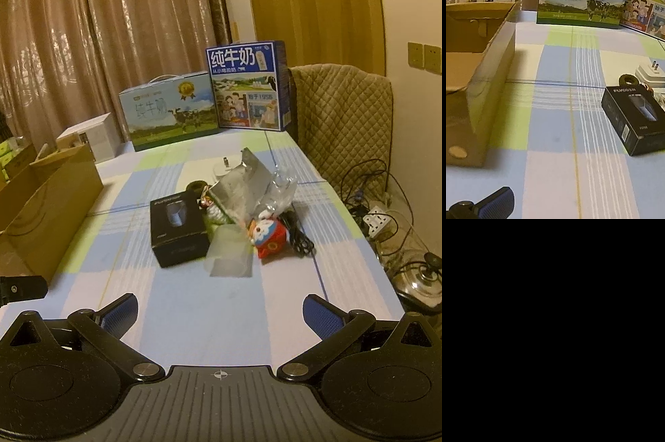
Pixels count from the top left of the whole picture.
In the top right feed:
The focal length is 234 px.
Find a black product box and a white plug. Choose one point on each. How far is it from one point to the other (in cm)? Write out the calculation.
Black product box: at (639, 120), depth ≈ 35.2 cm
White plug: at (651, 75), depth ≈ 50.2 cm
Gap in the image plane ≈ 12.7 cm
Depth gap = 50.2 - 35.2 = 15.0 cm
Straight-line distance = √(gap in the image plane² + depth gap²) = √(12.7² + 15.0²) = 19.7 cm
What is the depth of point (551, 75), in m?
0.48
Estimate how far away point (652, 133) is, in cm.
33.6
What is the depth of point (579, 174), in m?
0.32
